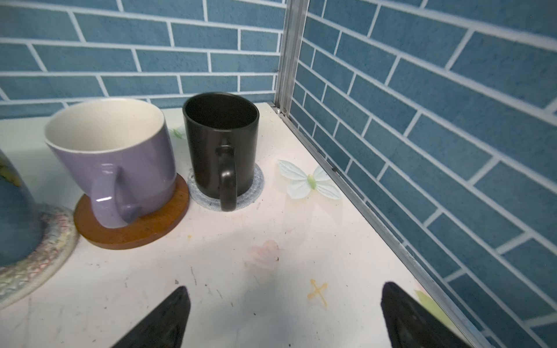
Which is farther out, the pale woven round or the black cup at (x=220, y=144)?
the pale woven round
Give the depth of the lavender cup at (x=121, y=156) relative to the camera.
159 millimeters
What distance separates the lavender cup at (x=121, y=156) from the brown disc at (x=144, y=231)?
84 millimeters
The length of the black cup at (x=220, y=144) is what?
135 millimeters
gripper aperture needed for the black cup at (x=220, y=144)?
75 millimeters
